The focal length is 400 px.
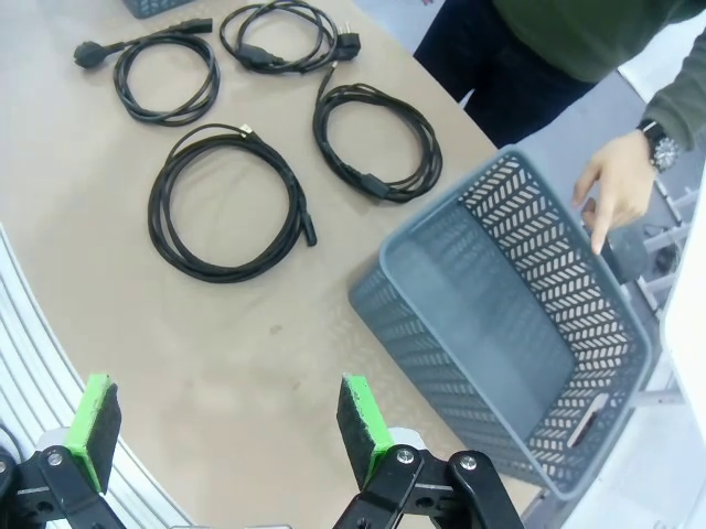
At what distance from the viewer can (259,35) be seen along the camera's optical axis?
18.86 inches

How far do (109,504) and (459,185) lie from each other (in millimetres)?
450

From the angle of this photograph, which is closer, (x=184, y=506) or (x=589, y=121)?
(x=184, y=506)

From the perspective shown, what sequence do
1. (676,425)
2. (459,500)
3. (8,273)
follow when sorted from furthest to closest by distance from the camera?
1. (676,425)
2. (8,273)
3. (459,500)

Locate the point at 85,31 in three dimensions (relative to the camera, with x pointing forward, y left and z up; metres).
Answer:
(0.407, 0.383, 0.346)

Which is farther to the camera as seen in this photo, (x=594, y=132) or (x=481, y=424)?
(x=594, y=132)

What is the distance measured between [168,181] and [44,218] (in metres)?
0.151

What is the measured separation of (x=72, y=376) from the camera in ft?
1.033

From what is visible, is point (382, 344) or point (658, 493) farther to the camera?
point (658, 493)

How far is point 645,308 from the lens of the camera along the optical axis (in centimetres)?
178.4

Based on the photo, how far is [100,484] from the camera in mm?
76

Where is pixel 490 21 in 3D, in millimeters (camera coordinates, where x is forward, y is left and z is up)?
(676, -282, 515)

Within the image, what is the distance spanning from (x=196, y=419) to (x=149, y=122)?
330mm

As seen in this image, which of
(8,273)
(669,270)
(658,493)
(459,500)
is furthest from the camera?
(669,270)

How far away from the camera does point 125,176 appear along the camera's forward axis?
38.1 cm

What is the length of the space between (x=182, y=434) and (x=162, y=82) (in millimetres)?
407

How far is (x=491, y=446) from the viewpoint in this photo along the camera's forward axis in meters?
0.355

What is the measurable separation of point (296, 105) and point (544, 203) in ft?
1.031

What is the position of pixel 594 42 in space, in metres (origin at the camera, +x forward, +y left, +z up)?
(0.522, -0.417, 0.398)

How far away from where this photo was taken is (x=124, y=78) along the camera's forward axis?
15.74 inches

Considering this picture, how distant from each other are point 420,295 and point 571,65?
0.571m

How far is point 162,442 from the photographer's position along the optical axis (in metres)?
0.328

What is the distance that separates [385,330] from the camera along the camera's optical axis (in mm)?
384
